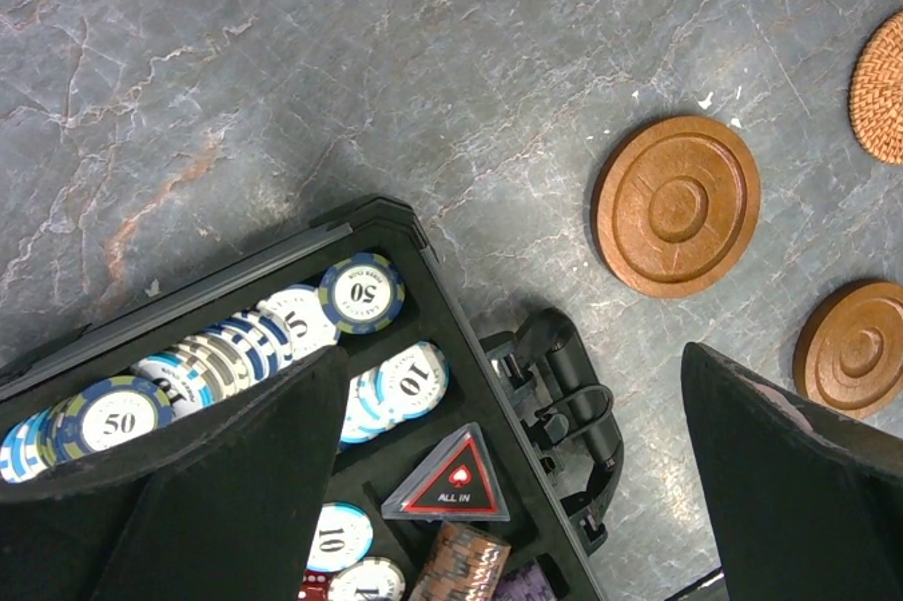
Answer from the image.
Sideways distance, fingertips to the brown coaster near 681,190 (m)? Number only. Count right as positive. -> 0.100
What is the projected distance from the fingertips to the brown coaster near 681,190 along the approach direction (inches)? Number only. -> 7.1
